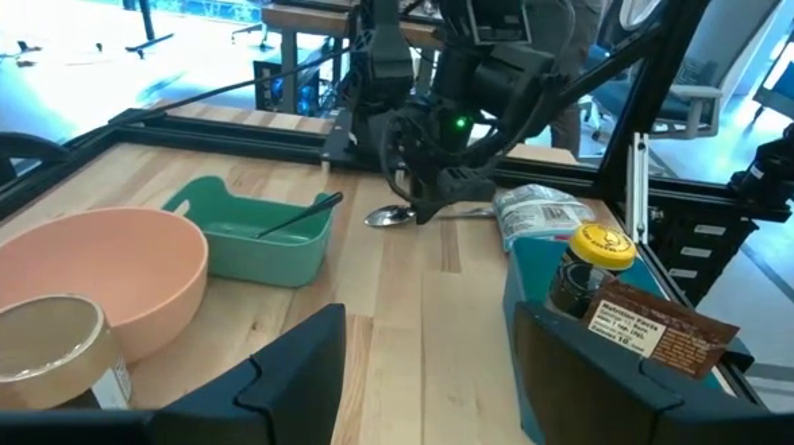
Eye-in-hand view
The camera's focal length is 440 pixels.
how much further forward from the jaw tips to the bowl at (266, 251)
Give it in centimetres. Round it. 26 cm
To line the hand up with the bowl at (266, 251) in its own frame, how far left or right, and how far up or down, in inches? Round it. Left by 5 in, down by 3 in
